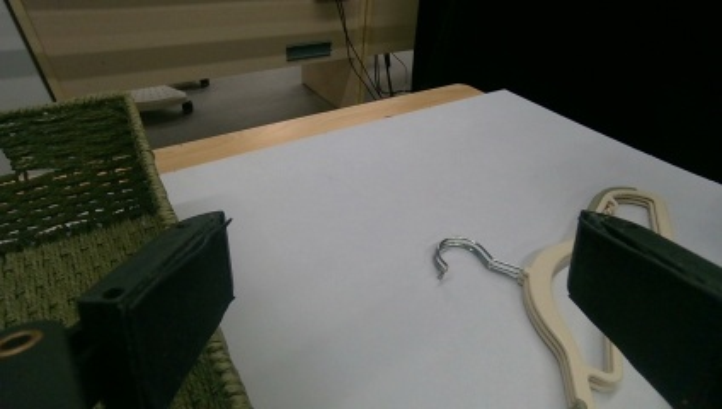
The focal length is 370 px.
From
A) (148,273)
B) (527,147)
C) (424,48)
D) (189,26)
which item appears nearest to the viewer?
(148,273)

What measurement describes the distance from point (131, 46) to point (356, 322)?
1317 mm

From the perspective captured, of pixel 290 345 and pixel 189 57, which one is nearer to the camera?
pixel 290 345

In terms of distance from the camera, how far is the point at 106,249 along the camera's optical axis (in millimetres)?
315

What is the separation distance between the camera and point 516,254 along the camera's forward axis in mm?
358

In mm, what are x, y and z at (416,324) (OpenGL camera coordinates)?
(43, -94, -289)

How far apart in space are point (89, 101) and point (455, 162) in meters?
0.389

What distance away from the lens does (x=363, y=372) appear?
0.838 ft

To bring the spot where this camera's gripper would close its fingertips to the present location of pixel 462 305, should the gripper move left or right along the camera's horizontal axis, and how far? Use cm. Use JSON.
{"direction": "right", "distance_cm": 7.4}

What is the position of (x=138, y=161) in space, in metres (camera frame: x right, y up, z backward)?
(-0.200, 0.039, -0.330)

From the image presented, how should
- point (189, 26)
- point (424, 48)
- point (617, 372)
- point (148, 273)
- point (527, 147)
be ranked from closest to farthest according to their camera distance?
point (148, 273) < point (617, 372) < point (527, 147) < point (189, 26) < point (424, 48)

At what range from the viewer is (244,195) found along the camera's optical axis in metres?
0.398

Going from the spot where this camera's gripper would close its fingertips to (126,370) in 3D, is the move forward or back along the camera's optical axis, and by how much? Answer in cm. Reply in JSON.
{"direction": "back", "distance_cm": 5.5}

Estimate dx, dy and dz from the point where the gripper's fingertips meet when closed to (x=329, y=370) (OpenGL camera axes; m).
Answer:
(-0.032, -0.107, -0.141)

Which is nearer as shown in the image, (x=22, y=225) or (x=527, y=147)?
(x=22, y=225)

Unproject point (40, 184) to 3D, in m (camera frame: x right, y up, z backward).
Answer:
(-0.261, 0.016, -0.297)

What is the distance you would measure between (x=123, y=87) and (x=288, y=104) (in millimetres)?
827

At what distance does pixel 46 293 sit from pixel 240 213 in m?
0.162

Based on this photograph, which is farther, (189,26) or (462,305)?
(189,26)

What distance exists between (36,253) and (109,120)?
12.7 cm

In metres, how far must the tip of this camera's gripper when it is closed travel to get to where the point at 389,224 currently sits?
0.265

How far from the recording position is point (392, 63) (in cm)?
211.6

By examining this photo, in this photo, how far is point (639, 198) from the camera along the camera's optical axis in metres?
0.432

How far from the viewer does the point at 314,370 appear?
0.831 feet

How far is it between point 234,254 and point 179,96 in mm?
1669

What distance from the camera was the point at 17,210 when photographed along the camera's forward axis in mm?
298

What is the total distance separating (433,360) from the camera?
0.873 feet
